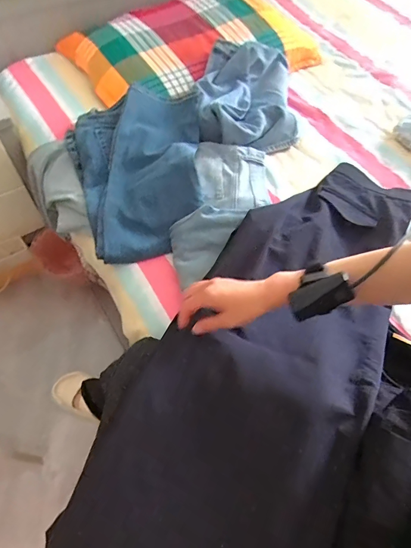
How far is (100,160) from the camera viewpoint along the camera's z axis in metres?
0.762

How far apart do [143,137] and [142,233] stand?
25.2cm

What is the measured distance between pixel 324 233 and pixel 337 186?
0.532ft

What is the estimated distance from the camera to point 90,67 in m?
0.903

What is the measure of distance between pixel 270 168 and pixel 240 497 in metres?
0.663

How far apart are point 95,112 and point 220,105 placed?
11.77 inches

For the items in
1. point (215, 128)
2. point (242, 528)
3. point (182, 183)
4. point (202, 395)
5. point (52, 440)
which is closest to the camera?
point (242, 528)

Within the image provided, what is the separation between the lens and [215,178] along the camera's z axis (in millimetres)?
767

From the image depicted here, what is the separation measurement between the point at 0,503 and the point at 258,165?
95.3 centimetres

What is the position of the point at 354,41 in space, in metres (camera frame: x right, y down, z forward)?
(0.734, -1.148, 1.751)

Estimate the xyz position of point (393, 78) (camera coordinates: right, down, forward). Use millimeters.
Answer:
(534, -556, 1008)

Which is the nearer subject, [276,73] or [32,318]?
[276,73]

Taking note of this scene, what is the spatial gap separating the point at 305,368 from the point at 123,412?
256 mm

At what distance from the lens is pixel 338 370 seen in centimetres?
48.2

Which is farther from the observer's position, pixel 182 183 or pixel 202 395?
pixel 182 183

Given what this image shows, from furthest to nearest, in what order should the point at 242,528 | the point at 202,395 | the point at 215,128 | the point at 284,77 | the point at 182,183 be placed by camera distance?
the point at 284,77, the point at 215,128, the point at 182,183, the point at 202,395, the point at 242,528

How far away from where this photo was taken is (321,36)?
1.114 m

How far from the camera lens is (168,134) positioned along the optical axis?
797 millimetres

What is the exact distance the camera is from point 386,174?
2.774ft

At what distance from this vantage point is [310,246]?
645 mm

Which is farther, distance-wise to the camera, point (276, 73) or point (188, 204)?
point (276, 73)

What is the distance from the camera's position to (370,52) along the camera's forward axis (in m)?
1.761

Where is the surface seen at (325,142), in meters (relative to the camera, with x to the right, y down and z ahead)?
(0.309, -0.338, 0.913)
